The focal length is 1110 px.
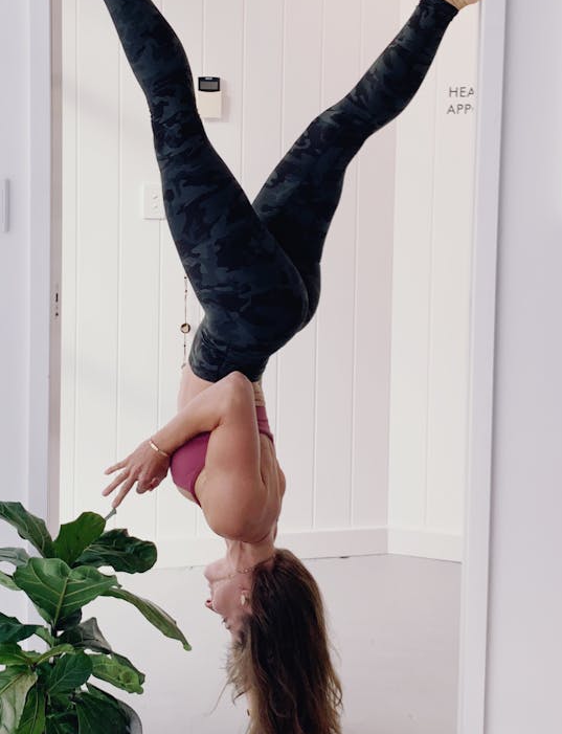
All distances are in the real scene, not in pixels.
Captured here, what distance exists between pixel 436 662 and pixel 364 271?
0.95 meters

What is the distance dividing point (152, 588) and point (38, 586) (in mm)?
940

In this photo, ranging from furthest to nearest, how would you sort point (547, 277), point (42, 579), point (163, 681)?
point (163, 681)
point (547, 277)
point (42, 579)

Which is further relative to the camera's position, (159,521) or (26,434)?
(159,521)

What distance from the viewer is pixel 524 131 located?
7.19 ft

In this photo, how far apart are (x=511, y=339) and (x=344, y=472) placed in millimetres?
710

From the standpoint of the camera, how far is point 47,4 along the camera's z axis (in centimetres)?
213

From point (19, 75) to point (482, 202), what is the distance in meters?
0.96

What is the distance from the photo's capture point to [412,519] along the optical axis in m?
2.90

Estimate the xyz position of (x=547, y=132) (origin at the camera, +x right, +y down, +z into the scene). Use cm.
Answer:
(53, -47, 219)

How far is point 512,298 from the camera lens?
224cm

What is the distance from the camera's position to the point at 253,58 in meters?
2.53

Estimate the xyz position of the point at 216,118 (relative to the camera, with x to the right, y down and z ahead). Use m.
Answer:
(-0.15, -0.57, 2.53)

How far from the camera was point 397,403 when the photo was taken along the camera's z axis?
290 cm

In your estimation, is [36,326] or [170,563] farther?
[170,563]

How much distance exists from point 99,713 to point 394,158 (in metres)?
1.47

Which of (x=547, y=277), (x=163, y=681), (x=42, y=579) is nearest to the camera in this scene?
(x=42, y=579)

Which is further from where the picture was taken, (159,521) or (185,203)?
(159,521)

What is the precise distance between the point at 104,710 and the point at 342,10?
1573 mm

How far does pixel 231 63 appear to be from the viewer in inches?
99.6

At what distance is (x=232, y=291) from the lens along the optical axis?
2.19 metres

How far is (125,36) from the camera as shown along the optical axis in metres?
2.14

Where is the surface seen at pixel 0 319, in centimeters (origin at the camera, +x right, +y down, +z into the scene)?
(-57, -10, 225)
